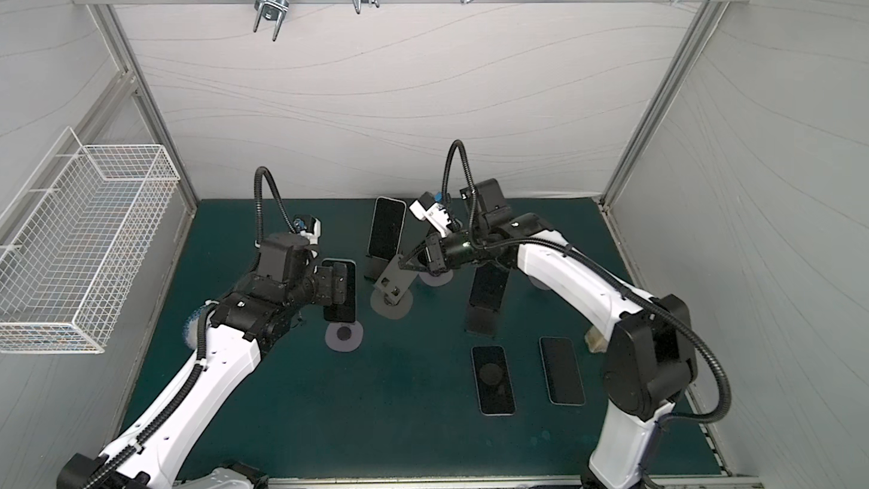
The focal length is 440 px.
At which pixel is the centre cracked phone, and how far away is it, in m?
(494, 387), 0.901 m
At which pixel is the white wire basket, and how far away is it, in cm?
(55, 273), 69.2 cm
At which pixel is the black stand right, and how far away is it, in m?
(475, 322), 1.011 m
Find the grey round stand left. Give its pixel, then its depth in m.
(342, 336), 0.976 m
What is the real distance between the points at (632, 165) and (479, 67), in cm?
51.8
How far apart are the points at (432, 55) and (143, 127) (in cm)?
69.3
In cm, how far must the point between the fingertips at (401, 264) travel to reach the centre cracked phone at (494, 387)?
33.0
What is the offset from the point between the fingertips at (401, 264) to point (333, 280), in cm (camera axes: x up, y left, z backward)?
-2.0, 11.6, 10.1
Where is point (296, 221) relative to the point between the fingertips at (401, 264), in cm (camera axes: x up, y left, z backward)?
7.6, 16.9, 14.6
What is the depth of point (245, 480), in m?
0.637
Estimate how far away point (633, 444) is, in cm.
57.6
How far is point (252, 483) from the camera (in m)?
0.645
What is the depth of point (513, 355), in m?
0.937
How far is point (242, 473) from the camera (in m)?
0.655
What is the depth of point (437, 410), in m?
0.861
